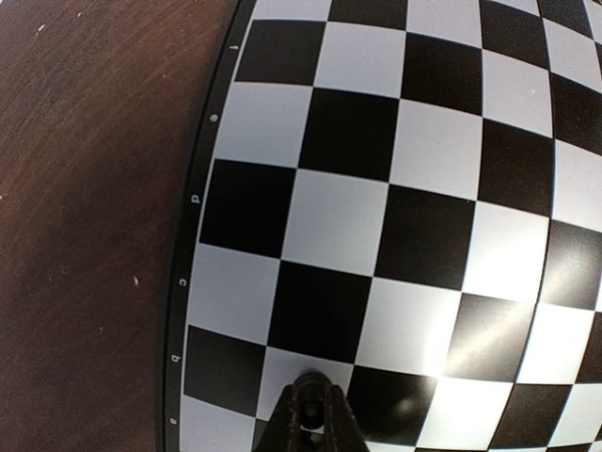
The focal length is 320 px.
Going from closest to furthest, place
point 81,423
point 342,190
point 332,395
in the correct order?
point 332,395
point 342,190
point 81,423

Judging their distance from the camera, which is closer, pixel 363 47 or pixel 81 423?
pixel 363 47

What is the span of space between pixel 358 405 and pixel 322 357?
23 mm

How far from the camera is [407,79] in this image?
10.2 centimetres

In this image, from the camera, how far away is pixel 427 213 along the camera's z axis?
101mm

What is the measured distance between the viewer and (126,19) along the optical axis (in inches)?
5.56

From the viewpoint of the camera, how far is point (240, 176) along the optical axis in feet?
0.36

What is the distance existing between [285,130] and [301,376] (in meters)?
0.09

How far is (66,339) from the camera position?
14.1cm

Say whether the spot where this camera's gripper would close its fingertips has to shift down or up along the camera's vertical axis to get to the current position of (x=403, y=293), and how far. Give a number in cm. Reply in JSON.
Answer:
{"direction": "up", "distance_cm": 3.4}

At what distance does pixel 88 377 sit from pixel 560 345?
0.23 m

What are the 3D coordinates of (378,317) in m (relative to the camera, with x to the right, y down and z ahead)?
(0.023, 0.028, 0.102)

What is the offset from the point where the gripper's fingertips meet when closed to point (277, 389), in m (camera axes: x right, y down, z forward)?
(-0.013, 0.004, 0.014)

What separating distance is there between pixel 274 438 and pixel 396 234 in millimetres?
72

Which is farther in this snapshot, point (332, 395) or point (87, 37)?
point (87, 37)

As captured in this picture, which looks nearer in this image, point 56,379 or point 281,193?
point 281,193

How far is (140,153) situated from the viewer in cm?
13.5

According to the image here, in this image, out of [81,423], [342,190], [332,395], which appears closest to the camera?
[332,395]

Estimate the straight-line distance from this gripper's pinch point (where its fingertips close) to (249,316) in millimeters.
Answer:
36

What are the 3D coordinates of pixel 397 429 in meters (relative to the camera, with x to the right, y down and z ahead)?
(0.033, 0.073, 0.100)

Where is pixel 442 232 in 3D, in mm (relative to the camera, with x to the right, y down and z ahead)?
(45, -1, 100)

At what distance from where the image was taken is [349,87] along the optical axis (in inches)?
4.15

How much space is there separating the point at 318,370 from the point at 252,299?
1.34 inches

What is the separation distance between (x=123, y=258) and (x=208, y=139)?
0.07 metres

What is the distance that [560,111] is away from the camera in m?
0.09

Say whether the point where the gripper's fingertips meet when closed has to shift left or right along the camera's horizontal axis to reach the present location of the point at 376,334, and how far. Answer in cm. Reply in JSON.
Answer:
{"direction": "right", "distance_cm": 2.2}

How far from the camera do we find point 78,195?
0.14m
